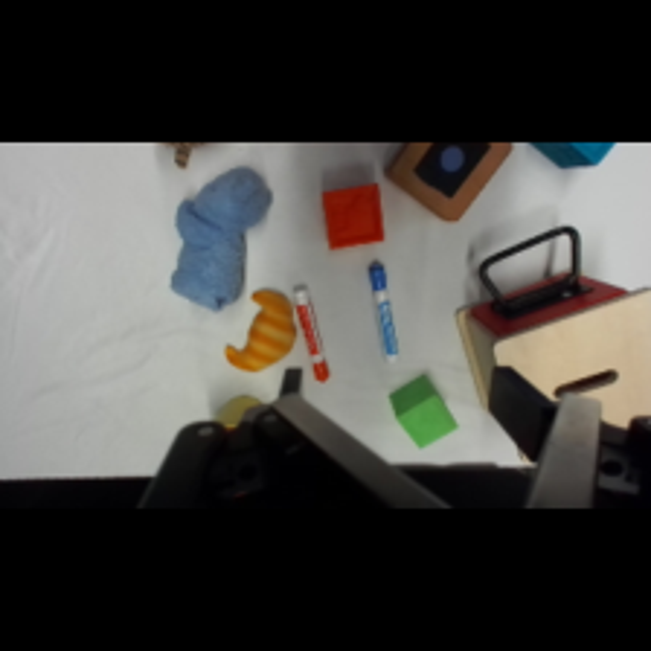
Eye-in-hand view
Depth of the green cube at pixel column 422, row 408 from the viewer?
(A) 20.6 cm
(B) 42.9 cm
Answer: (B) 42.9 cm
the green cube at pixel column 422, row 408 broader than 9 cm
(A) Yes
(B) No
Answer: (B) No
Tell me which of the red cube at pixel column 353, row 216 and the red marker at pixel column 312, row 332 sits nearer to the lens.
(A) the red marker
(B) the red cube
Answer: (B) the red cube
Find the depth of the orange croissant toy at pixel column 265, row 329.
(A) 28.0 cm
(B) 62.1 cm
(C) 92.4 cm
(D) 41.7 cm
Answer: (D) 41.7 cm
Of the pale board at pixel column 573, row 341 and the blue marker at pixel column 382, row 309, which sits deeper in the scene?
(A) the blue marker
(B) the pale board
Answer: (A) the blue marker
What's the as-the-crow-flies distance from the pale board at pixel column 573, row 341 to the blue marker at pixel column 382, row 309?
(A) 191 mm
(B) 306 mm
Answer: (A) 191 mm
